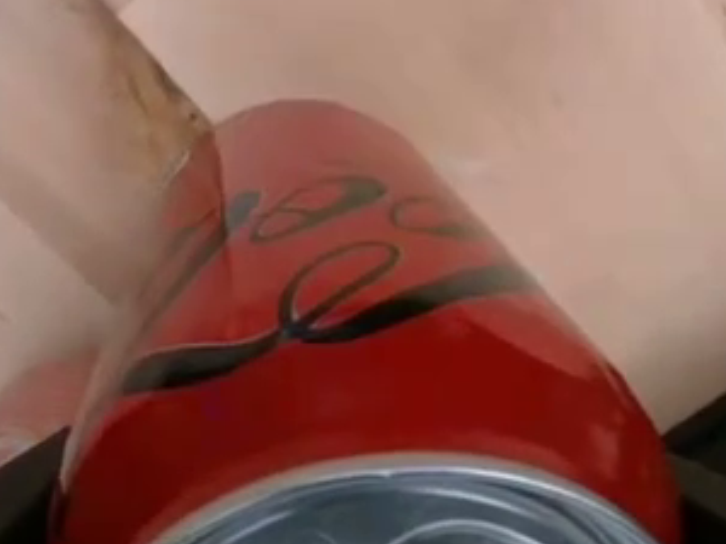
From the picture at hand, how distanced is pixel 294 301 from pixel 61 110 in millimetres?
104

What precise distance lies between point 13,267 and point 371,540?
12.9 cm

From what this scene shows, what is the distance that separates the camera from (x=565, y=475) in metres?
0.064

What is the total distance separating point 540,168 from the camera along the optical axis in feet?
0.565

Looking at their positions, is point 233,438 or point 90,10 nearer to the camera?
point 233,438

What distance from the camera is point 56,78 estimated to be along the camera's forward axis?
152 mm

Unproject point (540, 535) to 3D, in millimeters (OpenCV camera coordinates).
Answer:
(15, 22, 66)

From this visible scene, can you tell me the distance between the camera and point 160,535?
60 millimetres

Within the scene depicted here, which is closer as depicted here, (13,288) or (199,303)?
(199,303)

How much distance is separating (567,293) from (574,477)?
12.2 centimetres

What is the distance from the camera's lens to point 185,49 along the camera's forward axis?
0.154 m

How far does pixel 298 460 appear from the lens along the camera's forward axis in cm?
6.0

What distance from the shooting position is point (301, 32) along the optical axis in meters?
0.156

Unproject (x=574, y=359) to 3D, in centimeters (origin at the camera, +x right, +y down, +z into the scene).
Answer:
(1.9, 0.8, 7.4)

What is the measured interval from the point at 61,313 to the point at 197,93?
5.8 cm

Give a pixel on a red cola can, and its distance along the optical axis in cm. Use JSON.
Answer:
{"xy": [378, 482], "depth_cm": 6.1}

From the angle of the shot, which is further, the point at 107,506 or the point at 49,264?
the point at 49,264

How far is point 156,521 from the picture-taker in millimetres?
61
